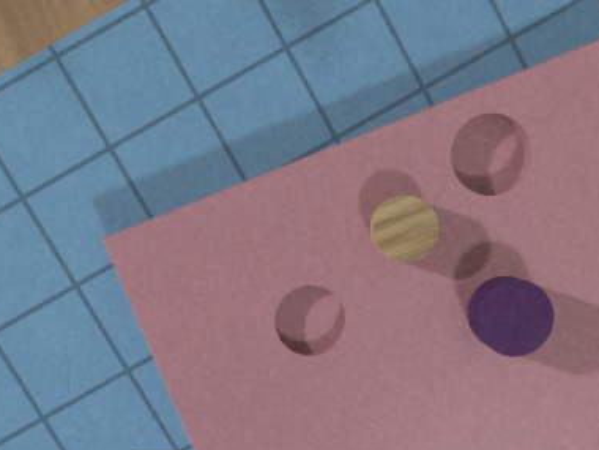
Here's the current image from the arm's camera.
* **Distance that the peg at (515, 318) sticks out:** 0.012 meters
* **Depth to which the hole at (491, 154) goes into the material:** 0.007 meters
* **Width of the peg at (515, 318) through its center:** 0.023 meters
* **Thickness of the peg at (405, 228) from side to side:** 0.019 meters
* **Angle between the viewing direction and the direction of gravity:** 1°
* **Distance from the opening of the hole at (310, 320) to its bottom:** 0.005 meters
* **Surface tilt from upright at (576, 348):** 90°
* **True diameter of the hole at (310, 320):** 0.022 meters
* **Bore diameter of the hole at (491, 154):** 0.025 meters
